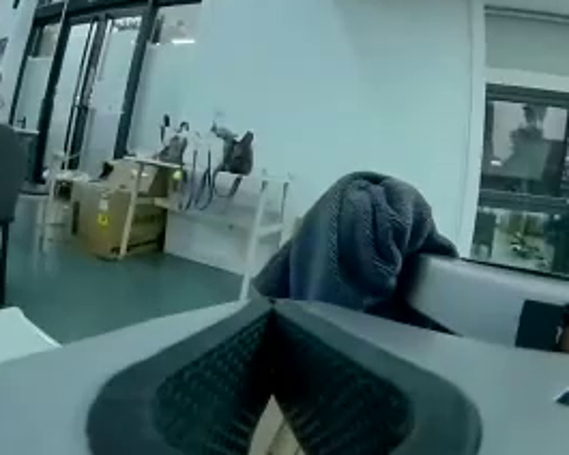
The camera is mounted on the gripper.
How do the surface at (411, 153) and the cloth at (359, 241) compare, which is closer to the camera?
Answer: I'd say the cloth at (359, 241).
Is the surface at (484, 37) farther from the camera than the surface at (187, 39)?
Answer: no
